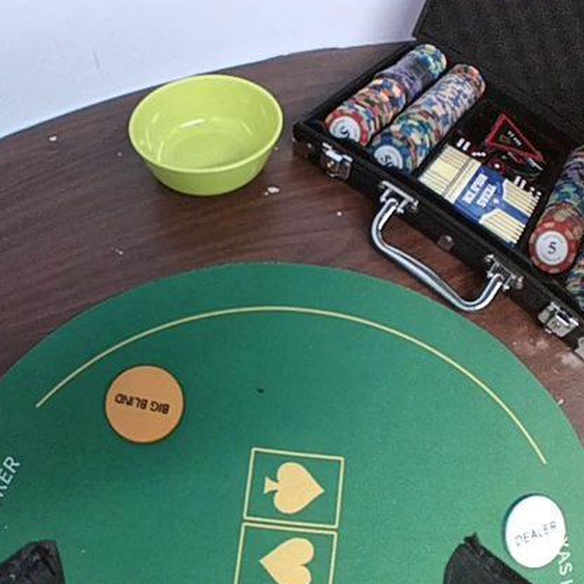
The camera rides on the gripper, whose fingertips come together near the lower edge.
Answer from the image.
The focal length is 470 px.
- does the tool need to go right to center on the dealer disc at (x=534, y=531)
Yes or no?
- Yes.
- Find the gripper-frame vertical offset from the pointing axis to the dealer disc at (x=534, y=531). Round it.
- Down: 5 inches.
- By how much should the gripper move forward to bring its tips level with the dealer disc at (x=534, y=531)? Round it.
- 4 inches.
